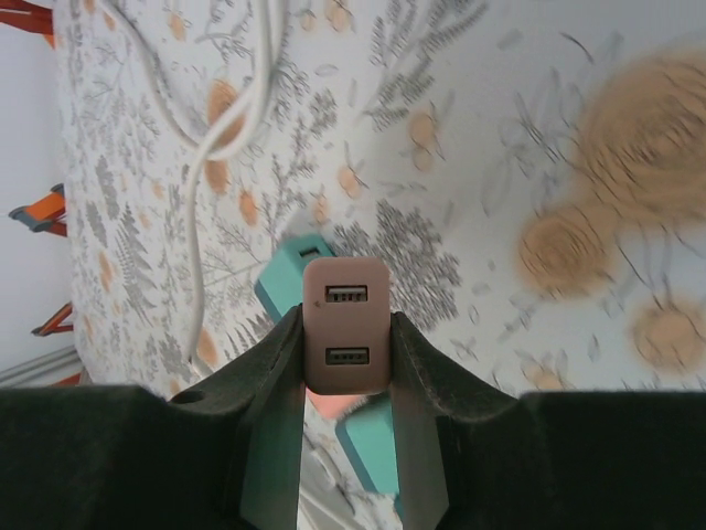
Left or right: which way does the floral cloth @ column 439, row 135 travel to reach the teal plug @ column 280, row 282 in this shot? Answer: Left
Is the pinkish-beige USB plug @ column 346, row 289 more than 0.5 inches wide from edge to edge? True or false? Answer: True
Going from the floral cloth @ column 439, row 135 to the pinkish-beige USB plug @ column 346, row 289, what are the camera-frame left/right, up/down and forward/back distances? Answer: Left by 1.3 inches, down by 2.2 inches, back by 1.4 inches
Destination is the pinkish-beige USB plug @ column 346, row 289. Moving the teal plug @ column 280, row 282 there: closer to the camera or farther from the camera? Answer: Closer
